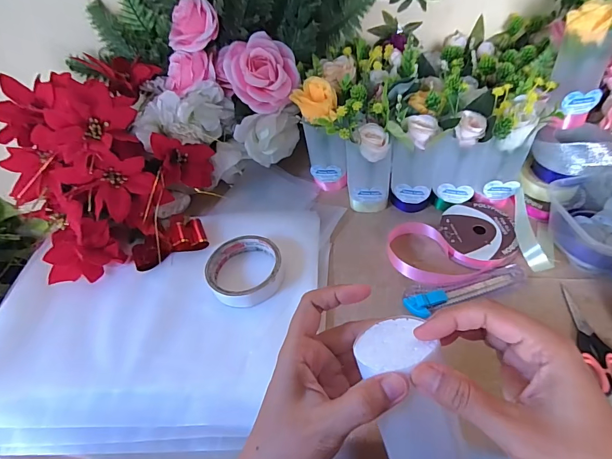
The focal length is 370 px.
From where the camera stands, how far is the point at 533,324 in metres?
0.190

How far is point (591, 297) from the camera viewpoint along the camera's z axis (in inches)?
14.90

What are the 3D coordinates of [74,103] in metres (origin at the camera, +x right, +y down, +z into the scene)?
(-0.255, -0.140, 0.434)

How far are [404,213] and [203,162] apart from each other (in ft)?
0.952

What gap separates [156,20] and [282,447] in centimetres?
59.1

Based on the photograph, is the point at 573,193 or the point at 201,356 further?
the point at 573,193

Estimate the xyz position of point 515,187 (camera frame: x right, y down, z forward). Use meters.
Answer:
(0.269, -0.053, 0.453)

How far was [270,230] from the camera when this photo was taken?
499mm

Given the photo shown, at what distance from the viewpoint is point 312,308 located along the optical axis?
0.252m

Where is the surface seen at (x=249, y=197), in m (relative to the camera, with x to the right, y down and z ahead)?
(-0.080, -0.046, 0.542)

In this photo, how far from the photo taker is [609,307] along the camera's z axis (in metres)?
0.365

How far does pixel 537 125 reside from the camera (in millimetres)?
398

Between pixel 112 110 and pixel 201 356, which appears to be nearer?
pixel 201 356

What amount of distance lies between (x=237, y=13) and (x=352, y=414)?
1.598ft

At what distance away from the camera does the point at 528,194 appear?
46.8cm

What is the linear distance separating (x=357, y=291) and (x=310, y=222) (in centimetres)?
25.8

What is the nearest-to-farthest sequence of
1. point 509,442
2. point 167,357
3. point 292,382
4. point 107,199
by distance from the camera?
1. point 509,442
2. point 292,382
3. point 167,357
4. point 107,199

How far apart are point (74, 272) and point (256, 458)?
37.5 cm

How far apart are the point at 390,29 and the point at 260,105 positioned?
8.96 inches

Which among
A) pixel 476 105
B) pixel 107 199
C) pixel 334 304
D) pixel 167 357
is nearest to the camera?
pixel 334 304

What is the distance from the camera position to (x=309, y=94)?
0.471 metres

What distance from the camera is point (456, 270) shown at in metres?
0.421
